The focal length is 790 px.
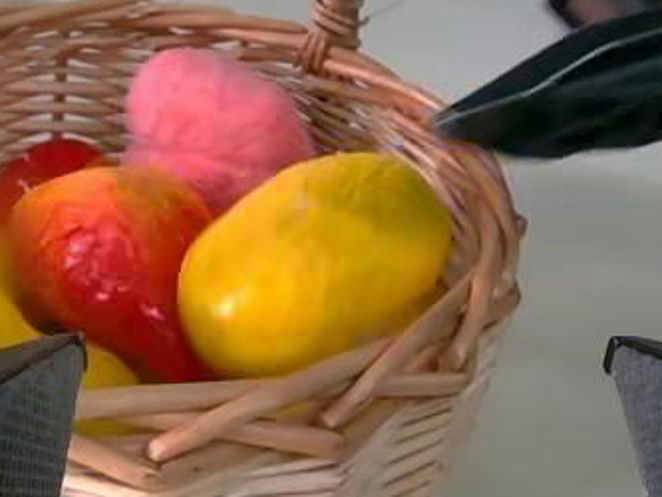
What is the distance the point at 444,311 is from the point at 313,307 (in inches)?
1.07

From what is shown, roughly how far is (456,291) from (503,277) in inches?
0.69

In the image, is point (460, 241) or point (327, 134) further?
point (327, 134)

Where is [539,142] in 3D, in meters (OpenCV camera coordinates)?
(0.039, -0.020, 0.153)

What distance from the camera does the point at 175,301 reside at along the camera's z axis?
19.5cm

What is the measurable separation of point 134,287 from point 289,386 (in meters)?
0.072

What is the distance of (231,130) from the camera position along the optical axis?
0.235 m

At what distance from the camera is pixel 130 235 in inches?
7.85

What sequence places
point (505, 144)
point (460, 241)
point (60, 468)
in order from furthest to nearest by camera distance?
point (460, 241)
point (505, 144)
point (60, 468)

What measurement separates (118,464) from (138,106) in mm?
145

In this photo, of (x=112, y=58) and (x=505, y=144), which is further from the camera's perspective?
(x=112, y=58)

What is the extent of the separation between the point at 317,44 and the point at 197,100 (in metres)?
0.051

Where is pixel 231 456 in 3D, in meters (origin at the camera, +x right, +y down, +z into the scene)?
(-0.018, 0.037, 0.135)

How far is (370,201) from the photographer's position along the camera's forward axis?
17.6cm

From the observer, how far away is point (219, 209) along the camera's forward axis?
233 mm

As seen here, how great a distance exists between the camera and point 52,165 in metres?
0.261

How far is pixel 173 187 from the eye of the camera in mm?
215

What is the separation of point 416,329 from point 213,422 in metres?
0.048

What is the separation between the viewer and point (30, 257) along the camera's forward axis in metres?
0.208

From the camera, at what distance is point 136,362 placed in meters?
0.194

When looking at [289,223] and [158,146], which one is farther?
[158,146]

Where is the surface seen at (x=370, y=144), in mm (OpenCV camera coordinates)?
(13, -35, 271)

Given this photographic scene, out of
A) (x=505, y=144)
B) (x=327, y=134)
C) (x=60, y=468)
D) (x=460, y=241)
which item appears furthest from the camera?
(x=327, y=134)
